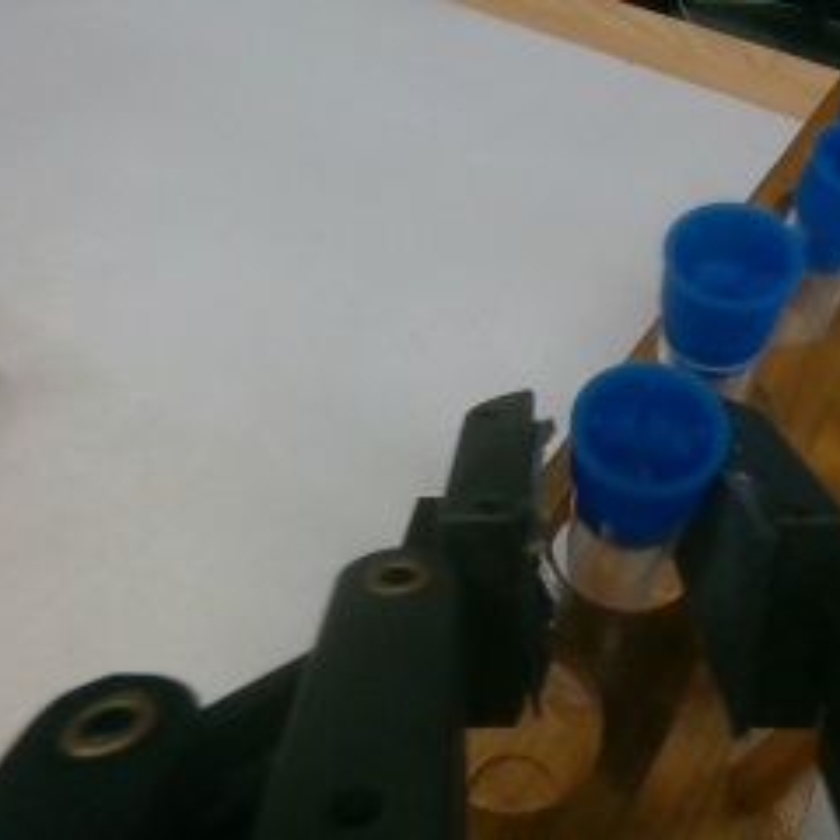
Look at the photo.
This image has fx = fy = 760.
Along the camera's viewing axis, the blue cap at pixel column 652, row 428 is 0.083m out.
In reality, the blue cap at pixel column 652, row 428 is 0.016m wide.
